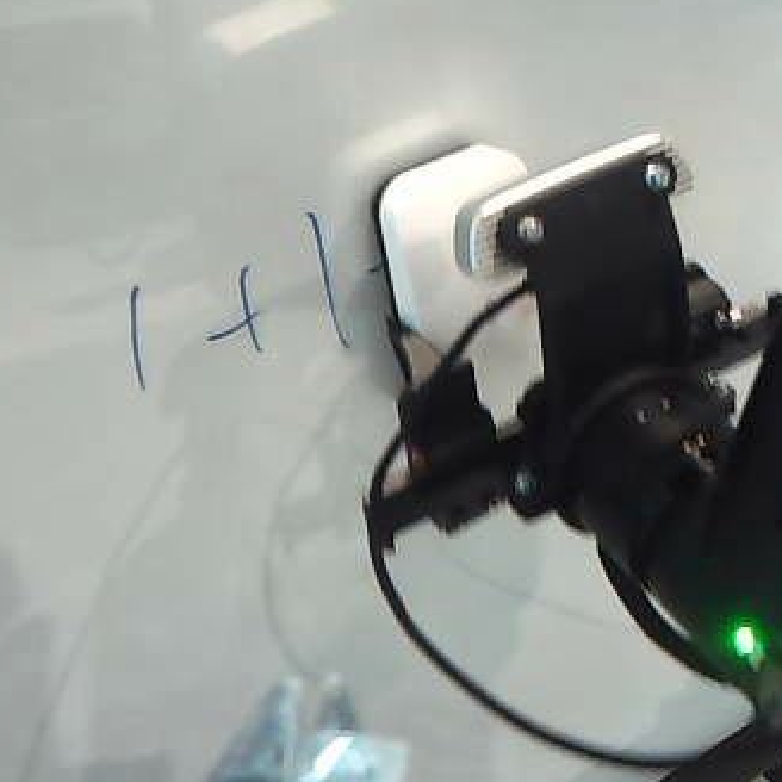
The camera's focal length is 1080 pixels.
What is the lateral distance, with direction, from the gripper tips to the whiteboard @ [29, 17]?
0.103 m to the left
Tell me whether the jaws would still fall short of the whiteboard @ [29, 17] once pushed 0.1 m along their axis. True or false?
true
